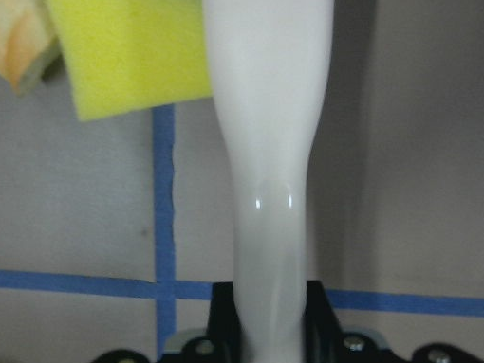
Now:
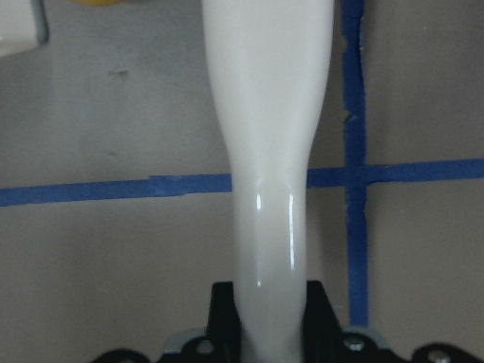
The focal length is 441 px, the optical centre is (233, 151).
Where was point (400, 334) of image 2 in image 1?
out of view
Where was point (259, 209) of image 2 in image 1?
moved
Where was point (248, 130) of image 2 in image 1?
moved
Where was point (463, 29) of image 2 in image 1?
out of view
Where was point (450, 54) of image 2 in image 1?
out of view
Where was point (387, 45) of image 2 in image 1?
out of view
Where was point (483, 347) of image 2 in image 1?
out of view
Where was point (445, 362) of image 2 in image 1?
on the gripper
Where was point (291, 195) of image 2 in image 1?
moved
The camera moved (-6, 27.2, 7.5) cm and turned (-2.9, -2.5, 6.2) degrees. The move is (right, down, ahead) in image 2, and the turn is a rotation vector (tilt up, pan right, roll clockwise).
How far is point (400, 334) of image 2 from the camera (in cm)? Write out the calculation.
Match in image 1: out of view, so can't triangulate
Depth ≈ 23.6 cm
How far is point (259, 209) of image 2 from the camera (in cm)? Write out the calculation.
Match in image 1: it moved, so can't triangulate
Depth ≈ 13.6 cm
